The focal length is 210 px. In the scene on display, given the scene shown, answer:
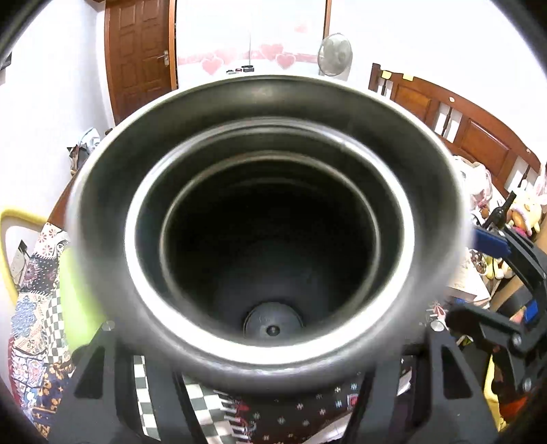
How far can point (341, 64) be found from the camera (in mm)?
1366

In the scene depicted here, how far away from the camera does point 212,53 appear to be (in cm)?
141.3

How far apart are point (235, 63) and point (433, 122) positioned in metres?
1.733

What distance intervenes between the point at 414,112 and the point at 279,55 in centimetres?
139.0

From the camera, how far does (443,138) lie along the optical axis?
89.6 centimetres

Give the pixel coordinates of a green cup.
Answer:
(78, 301)

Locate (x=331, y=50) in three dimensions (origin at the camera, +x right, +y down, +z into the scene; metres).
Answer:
(0.466, -1.387, 1.235)

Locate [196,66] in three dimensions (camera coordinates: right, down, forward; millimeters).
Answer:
(-711, -1433, 1462)

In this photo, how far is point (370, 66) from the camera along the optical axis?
4.078ft

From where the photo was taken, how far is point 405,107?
108.3cm

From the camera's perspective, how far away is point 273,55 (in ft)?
5.186

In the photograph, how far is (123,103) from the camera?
5.853ft

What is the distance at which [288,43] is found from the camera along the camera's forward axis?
1519 millimetres
